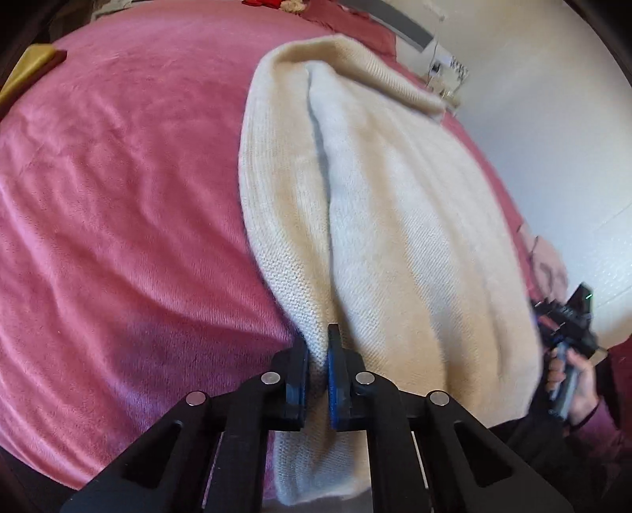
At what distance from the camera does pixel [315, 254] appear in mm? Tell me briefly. The depth is 124 millimeters.
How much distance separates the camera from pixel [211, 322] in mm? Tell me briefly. The camera is 100 millimeters from pixel [211, 322].
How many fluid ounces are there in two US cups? Two US cups contain 16 US fluid ounces.
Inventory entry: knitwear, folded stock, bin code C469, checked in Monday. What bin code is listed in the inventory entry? The bin code listed is C469.
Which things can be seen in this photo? A cream knit item, a pink cloth-covered surface, black gripper jaws, a yellow cloth at the left, some red fabric at the top, and a hand holding a dark device at the right.
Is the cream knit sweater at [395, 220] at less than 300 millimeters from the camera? yes
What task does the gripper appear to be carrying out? Handling or folding a knit garment
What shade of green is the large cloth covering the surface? It isn't green; it's pink.
